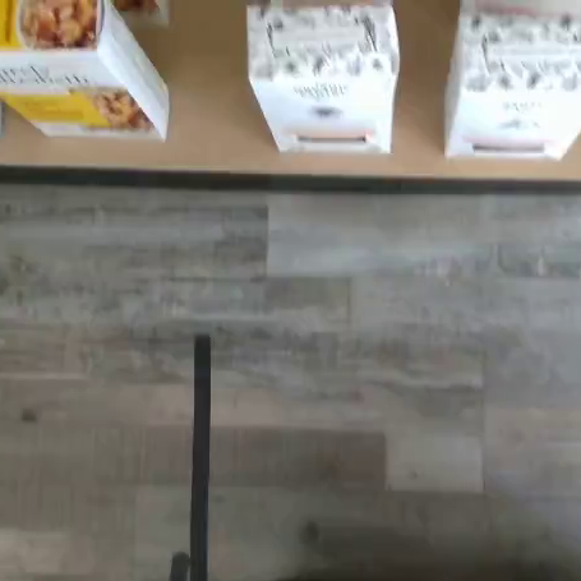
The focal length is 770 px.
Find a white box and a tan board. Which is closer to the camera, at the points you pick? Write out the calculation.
White box: pixel (324, 63), depth ≈ 63.7 cm
Tan board: pixel (220, 134), depth ≈ 82.8 cm
Compare the depths: 63.7 < 82.8
Closer: white box
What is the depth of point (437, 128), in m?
0.817
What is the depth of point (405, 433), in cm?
85.1
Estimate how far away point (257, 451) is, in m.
0.860
